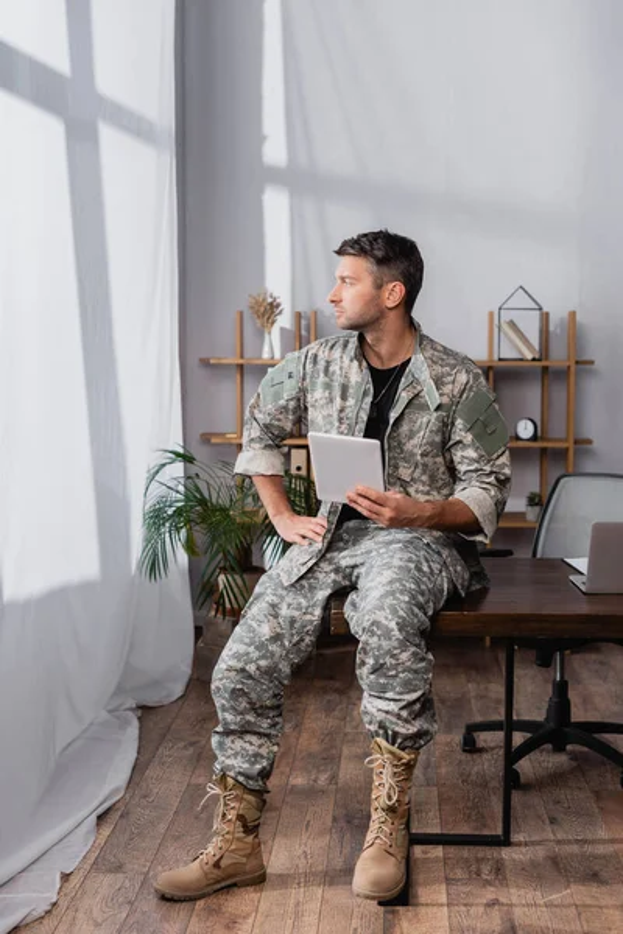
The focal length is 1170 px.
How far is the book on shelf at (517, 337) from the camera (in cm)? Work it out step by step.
Endpoints: (502, 320), (535, 360)
Physical size ≈ 21.1 cm
Size in pixels = sqrt((535 - 502)^2 + (360 - 320)^2) = 52 px
Depth = focal length * physical size / size in pixels = 1170 * 21.1 / 52 = 474.8 cm
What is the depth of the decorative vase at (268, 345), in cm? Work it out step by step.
Endpoints: (267, 330), (267, 359)
Physical size ≈ 12.1 cm
Size in pixels = 359 - 330 = 29 px
Depth = focal length * physical size / size in pixels = 1170 * 12.1 / 29 = 488.2 cm
